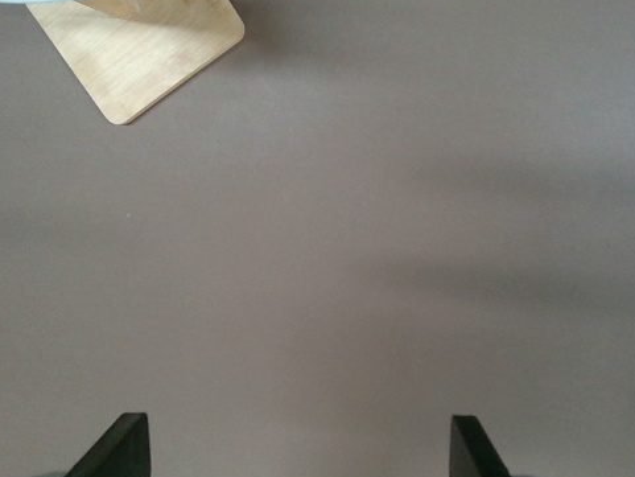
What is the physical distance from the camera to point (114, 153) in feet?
1.690

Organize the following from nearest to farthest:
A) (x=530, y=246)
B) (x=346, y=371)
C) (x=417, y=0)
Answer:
1. (x=417, y=0)
2. (x=530, y=246)
3. (x=346, y=371)

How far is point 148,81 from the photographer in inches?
19.26

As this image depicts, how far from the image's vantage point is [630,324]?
50.7cm

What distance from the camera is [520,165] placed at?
19.00 inches

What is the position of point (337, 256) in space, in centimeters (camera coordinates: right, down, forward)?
(2.0, 1.9, 51.9)

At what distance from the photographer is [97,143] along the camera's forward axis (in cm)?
51.5

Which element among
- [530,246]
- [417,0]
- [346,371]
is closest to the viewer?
[417,0]

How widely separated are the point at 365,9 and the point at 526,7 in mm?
143

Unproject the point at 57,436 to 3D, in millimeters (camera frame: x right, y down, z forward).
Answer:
(-304, 232, 598)

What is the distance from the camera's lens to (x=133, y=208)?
20.72 inches

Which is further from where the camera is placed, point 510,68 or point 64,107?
point 64,107

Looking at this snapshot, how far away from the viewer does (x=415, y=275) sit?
51.6 centimetres

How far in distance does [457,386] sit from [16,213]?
0.498 m

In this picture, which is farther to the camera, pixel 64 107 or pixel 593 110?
pixel 64 107

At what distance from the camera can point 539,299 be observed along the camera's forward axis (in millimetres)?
510

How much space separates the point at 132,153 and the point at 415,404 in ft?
1.292

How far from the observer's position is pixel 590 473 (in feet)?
1.800

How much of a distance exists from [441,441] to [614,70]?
1.352 feet

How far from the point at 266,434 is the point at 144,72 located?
0.400 m

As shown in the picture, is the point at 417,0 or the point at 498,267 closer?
the point at 417,0

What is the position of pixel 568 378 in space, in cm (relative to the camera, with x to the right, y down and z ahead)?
(26.4, 14.8, 52.6)

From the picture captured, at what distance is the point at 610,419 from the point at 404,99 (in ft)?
1.320
